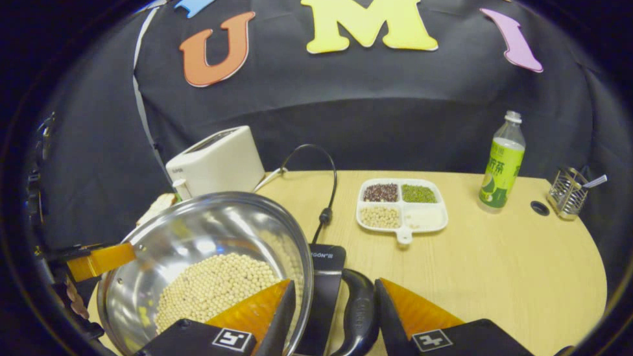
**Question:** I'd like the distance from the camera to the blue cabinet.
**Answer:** There isn't a blue cabinet in this view.

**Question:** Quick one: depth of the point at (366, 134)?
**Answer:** 56cm.

